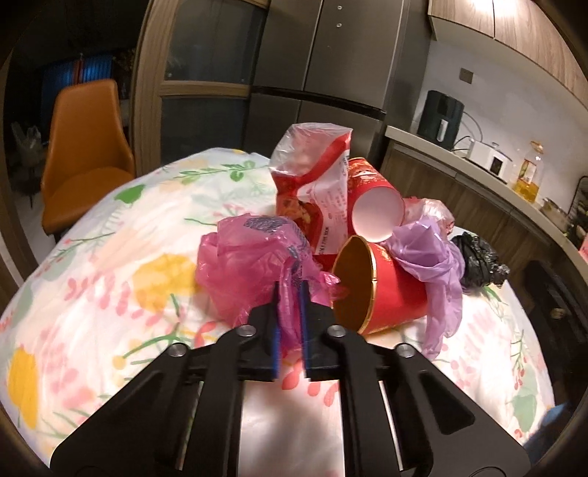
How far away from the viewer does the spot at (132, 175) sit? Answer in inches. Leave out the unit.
30.1

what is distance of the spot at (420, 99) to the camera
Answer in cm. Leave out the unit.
102.7

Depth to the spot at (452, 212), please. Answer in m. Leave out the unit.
0.740

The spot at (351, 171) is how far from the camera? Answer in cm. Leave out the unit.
20.0

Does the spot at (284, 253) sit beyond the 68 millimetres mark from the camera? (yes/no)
yes

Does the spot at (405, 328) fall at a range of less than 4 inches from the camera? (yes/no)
no

